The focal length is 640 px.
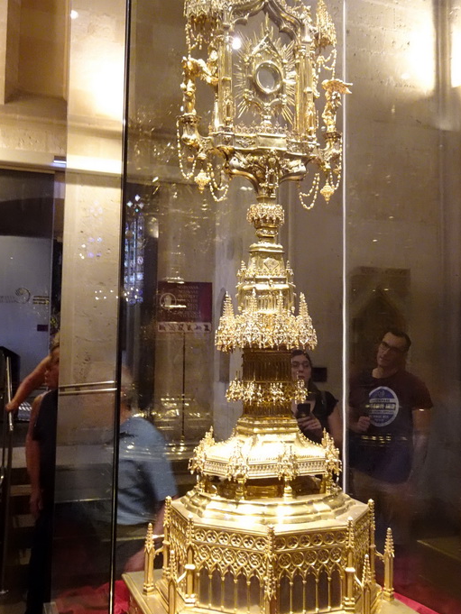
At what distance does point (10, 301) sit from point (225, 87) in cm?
180

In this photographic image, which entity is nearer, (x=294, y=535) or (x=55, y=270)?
(x=294, y=535)

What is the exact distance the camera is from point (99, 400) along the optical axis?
233cm

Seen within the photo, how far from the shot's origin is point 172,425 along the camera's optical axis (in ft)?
12.1

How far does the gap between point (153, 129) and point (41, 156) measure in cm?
81

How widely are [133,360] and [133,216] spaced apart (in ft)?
2.61

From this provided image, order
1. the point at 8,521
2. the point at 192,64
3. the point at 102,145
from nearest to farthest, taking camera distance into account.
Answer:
the point at 102,145 → the point at 192,64 → the point at 8,521

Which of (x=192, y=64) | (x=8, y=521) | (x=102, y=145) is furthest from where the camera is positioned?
(x=8, y=521)

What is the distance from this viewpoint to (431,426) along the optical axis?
3.70m

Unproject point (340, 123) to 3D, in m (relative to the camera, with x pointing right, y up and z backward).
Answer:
(0.74, 1.23, -4.26)

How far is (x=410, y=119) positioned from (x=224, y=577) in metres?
2.85

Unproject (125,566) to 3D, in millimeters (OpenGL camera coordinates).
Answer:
(-562, -1400, -3506)

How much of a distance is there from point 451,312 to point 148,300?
5.60 feet

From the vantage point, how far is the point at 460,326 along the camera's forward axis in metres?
3.53

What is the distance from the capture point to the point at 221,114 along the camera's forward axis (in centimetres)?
281

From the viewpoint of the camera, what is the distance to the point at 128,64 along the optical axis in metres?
2.03

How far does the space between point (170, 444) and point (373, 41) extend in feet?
9.34

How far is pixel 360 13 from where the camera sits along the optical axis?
419 cm

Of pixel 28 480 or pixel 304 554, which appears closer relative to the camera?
pixel 304 554

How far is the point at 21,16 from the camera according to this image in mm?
4165

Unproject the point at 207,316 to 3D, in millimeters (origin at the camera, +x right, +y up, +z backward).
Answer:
(-130, -52, -3738)

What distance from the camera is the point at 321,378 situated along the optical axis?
13.3 feet

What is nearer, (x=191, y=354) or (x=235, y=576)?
(x=235, y=576)
